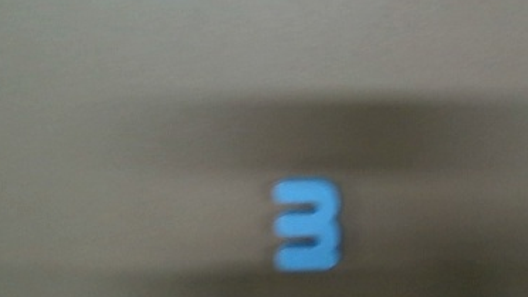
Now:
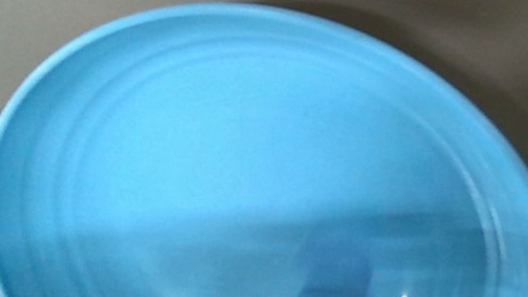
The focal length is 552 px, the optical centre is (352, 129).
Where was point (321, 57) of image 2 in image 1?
out of view
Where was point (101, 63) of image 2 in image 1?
out of view
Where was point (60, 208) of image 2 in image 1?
out of view
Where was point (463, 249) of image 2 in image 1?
out of view
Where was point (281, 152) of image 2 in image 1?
out of view
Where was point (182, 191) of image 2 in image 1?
out of view
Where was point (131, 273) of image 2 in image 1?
out of view
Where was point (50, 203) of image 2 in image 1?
out of view
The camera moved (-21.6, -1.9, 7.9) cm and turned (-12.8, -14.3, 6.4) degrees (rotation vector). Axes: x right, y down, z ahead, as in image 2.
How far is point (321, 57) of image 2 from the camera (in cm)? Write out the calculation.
Match in image 1: out of view, so can't triangulate
Depth by eye ~ 16.1 cm
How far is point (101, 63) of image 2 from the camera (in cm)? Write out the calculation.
Match in image 1: out of view, so can't triangulate
Depth by eye ~ 16.4 cm
